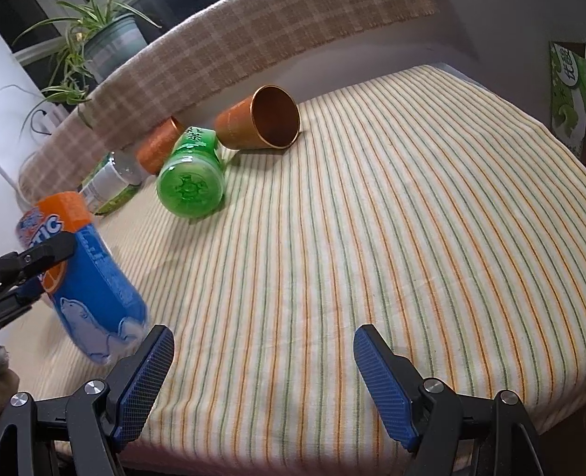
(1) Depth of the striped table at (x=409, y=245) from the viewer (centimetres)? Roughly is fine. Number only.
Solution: 17
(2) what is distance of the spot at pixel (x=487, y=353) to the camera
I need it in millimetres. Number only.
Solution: 109
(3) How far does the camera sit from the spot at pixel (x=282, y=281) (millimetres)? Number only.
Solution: 192
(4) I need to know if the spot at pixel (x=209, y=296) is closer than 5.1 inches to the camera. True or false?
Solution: False
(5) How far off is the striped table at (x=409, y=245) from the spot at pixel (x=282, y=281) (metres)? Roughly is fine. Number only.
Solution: 0.09
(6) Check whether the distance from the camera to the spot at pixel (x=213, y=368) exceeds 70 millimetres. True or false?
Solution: True
